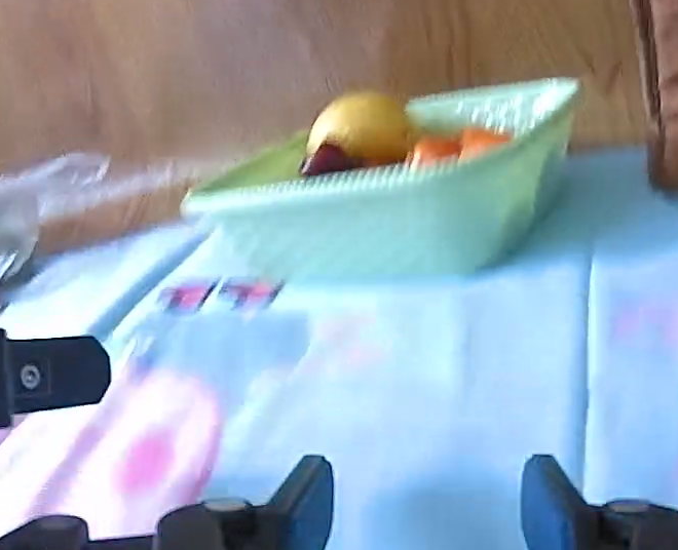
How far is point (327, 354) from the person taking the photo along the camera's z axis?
0.966 feet

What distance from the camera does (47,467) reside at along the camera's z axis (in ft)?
0.903

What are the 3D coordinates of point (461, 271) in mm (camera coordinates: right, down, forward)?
(52, -2, 321)

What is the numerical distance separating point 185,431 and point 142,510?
0.137ft

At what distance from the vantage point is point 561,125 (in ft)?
1.122

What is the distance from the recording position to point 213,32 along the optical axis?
20.43 inches

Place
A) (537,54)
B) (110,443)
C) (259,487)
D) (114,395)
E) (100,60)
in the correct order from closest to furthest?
(259,487) < (110,443) < (114,395) < (537,54) < (100,60)

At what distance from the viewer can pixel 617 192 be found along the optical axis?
0.365 meters

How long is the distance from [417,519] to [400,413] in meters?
0.053

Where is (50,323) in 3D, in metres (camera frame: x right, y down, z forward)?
(-0.170, 0.028, 0.428)

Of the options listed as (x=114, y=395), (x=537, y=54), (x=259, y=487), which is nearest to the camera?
(x=259, y=487)

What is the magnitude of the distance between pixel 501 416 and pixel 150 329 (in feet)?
0.667

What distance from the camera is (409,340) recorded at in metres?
0.284

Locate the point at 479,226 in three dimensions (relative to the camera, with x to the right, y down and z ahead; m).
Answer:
(0.057, -0.020, 0.309)

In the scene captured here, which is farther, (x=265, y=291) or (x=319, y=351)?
(x=265, y=291)

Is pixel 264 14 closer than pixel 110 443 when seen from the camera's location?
No

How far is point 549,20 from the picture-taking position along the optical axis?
45.4cm

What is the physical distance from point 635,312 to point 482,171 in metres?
0.081

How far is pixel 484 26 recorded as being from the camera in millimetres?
469

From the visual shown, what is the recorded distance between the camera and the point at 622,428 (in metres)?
0.200

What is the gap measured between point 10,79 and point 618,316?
1.765 ft

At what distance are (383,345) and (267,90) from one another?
11.74 inches
